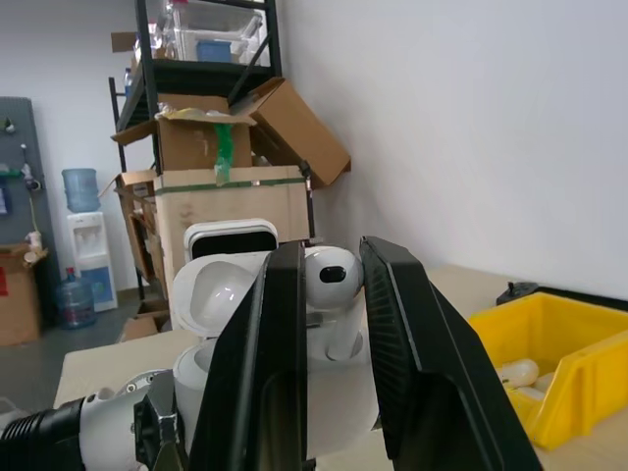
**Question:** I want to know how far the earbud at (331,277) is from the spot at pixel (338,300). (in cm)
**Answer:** 0.6 centimeters

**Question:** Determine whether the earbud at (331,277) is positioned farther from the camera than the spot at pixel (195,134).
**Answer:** nope

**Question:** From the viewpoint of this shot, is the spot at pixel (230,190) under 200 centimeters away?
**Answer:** yep

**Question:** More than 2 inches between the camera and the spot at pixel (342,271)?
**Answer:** yep

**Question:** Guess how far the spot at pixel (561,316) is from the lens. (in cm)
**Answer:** 44.2 centimeters

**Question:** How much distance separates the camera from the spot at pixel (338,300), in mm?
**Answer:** 92 millimeters

